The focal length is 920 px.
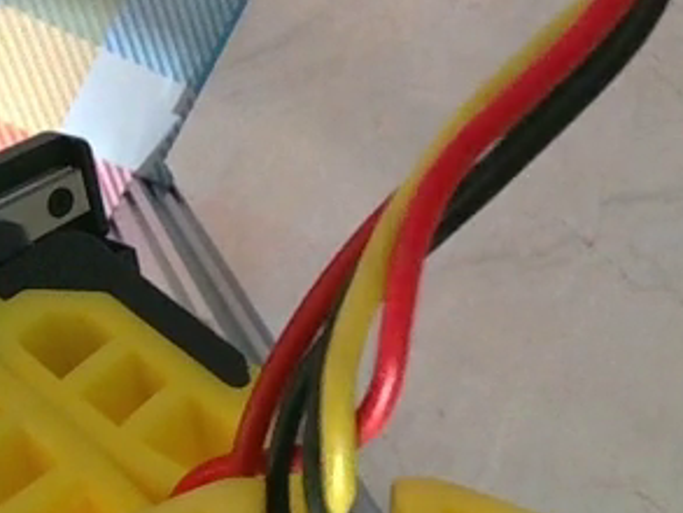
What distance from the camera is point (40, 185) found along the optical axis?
0.168 m

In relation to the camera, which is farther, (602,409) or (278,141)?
(278,141)

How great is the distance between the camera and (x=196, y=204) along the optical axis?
664mm

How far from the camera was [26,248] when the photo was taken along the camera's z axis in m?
0.139

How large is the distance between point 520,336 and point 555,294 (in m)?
0.023

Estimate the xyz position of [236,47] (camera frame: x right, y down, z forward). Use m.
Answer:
(-0.081, -0.160, 0.691)

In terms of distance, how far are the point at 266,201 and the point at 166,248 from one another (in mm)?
131

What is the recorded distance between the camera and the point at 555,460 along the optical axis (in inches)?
13.71

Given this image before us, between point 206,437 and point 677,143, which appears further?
point 677,143

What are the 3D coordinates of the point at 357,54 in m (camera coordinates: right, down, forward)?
(0.010, -0.122, 0.547)

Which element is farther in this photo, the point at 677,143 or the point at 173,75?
the point at 173,75

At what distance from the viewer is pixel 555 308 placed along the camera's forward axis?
1.208 ft

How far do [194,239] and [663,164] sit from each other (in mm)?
382

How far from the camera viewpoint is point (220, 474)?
0.342ft

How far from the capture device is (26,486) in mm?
112

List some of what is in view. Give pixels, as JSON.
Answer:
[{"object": "cables", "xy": [509, 113]}]

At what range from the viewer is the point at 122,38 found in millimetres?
723

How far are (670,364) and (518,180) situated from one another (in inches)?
4.54
